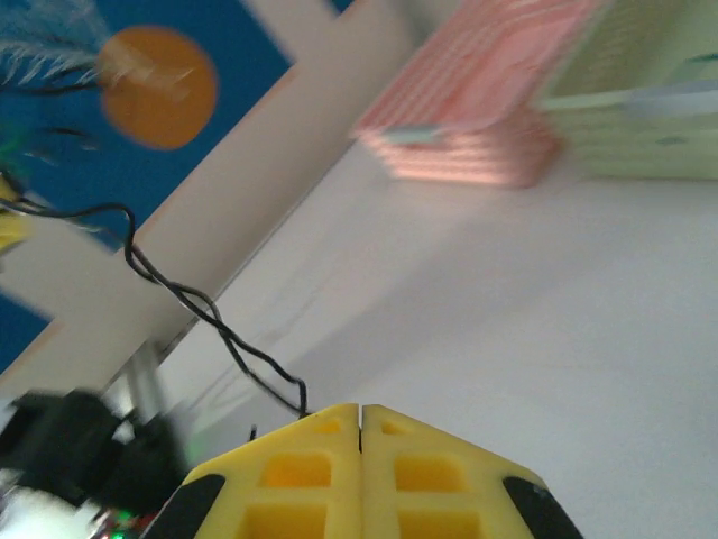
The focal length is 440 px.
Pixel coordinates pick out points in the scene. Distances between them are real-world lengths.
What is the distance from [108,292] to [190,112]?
0.295 meters

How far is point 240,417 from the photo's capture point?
1.436ft

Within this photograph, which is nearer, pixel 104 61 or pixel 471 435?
pixel 471 435

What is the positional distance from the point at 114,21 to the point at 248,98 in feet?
0.646

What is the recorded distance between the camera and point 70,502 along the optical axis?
0.356m

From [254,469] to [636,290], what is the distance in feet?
0.926

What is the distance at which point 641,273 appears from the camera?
0.278 metres

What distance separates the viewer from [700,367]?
227mm

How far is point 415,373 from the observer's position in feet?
1.112

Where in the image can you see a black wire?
[191,298]

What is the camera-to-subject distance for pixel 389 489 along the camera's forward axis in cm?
6.1

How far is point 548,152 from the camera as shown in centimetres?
38.0

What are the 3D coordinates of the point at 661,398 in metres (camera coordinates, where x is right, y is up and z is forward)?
(0.160, -0.068, 0.230)

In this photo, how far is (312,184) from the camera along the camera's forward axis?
705mm

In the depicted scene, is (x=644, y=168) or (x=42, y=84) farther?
(x=42, y=84)

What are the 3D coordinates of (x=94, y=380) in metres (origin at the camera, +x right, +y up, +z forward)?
(-0.406, -0.171, 0.678)

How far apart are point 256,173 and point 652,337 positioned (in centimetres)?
61.6

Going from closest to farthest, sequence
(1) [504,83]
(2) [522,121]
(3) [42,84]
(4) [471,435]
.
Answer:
(4) [471,435] < (2) [522,121] < (1) [504,83] < (3) [42,84]
